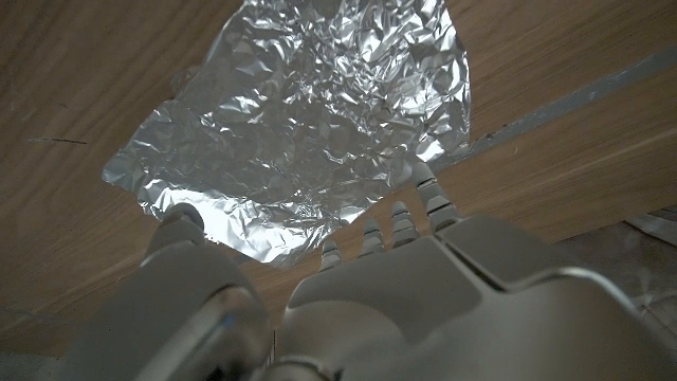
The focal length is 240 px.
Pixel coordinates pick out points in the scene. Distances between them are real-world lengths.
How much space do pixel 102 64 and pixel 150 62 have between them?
29 millimetres

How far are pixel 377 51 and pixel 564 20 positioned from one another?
0.126 m

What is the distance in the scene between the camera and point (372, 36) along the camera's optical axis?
0.496 feet

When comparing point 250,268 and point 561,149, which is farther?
point 250,268

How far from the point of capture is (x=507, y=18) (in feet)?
0.501

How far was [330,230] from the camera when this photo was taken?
27.3 centimetres

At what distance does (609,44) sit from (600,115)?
0.068m

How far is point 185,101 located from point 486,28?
210 mm

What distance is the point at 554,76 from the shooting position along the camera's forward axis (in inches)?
7.23

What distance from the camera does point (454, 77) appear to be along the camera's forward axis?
0.567ft

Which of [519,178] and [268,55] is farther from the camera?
[519,178]

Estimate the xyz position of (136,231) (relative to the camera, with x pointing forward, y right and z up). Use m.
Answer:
(0.260, -0.217, -0.035)

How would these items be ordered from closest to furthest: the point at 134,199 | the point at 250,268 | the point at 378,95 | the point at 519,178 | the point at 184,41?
the point at 184,41 → the point at 378,95 → the point at 134,199 → the point at 519,178 → the point at 250,268

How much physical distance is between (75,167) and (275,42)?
198 millimetres

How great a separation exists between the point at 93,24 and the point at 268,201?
0.161 metres

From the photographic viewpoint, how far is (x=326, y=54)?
0.155 metres

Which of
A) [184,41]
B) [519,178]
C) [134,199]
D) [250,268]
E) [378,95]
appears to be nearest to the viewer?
[184,41]

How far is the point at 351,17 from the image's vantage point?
143mm

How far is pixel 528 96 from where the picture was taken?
0.193 m

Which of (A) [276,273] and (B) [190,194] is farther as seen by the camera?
(A) [276,273]

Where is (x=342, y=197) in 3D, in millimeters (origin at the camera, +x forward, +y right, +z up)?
(247, 9, -1)

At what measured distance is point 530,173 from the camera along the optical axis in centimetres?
25.7

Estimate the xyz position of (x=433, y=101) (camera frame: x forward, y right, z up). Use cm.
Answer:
(18.4, 7.8, 6.9)
